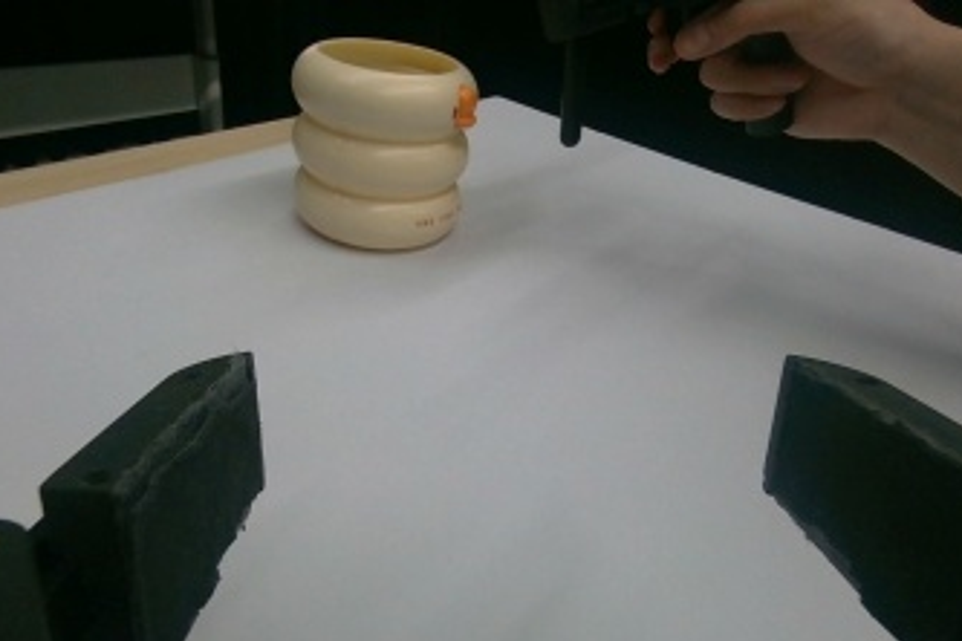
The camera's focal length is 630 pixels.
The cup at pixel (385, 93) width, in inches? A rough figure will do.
4 inches or so.
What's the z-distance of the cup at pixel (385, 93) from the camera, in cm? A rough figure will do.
It's roughly 31 centimeters from the lens.
